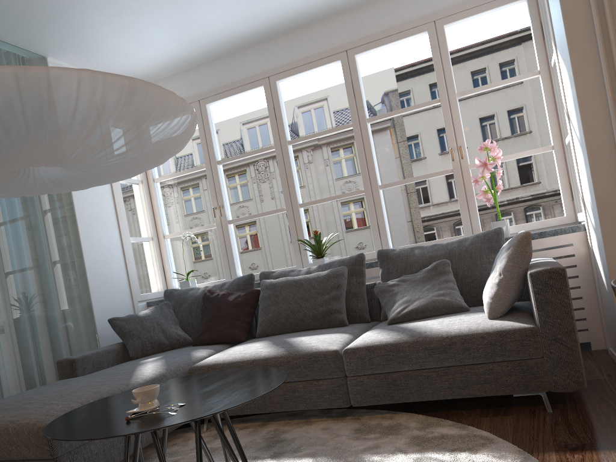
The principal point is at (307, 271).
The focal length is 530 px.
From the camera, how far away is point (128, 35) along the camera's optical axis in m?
3.96

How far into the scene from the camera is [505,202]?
54.1 metres

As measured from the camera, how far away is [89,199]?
4.23 metres

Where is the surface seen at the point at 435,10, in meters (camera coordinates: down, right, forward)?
(-1.92, 0.94, 3.92)

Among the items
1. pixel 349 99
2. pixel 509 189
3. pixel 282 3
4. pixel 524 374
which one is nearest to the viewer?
pixel 524 374

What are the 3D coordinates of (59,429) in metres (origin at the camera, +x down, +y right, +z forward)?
(0.51, -0.80, 1.72)

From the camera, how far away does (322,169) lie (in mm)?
61583

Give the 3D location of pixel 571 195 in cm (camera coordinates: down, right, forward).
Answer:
(-52, 182, 367)

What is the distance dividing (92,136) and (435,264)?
6.89 feet

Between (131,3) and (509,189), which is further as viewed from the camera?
(509,189)

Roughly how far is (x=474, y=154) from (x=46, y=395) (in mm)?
57086

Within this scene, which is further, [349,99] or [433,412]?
[349,99]

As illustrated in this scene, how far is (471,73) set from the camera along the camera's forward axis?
178ft

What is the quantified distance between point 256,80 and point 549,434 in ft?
11.6

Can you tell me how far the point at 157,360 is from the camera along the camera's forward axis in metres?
3.35

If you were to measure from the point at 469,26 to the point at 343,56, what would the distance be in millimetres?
24116

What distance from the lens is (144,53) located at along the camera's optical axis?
4.29 meters

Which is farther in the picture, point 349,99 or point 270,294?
point 349,99

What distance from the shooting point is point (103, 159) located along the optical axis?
2250mm

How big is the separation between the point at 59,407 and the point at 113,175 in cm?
110

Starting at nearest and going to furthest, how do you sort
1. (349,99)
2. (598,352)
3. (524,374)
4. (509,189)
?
(524,374) < (598,352) < (349,99) < (509,189)

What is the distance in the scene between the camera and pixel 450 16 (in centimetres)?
388

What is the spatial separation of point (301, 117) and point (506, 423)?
62122 millimetres
